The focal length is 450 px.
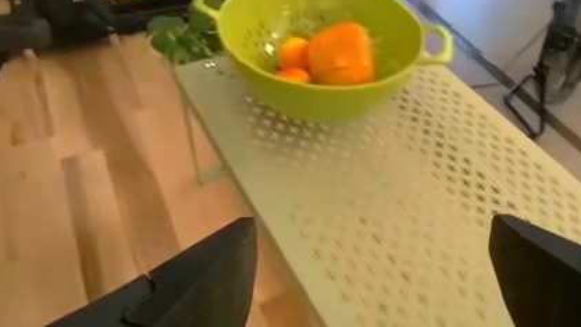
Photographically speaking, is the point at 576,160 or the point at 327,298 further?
the point at 576,160

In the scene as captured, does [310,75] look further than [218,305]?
Yes

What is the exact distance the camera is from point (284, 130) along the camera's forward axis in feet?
1.160

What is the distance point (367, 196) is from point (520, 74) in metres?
2.152

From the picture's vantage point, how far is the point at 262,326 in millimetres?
406

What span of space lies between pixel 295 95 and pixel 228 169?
0.079 m

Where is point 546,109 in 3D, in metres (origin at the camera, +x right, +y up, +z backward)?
(1.172, 0.248, -1.936)

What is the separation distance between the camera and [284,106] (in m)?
0.308

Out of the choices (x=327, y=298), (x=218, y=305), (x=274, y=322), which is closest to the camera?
(x=218, y=305)

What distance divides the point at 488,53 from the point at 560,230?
86.16 inches

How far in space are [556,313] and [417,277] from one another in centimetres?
20.1

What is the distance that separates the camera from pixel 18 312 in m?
0.413

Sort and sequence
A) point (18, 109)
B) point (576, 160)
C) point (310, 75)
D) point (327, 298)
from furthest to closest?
point (576, 160) > point (18, 109) > point (310, 75) > point (327, 298)

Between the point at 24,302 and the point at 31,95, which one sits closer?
the point at 24,302

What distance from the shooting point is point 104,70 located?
25.01 inches

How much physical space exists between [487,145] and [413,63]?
103 mm

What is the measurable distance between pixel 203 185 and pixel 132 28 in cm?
32.4

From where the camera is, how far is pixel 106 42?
0.678 metres

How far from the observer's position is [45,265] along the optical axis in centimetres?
44.3

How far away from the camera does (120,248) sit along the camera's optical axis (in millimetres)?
456

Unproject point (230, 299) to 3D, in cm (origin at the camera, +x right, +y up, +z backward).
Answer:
(-1.1, -2.6, -8.7)

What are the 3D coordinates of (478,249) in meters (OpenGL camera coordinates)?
(0.124, -0.056, -0.284)

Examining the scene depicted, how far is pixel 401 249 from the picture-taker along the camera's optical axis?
0.283m
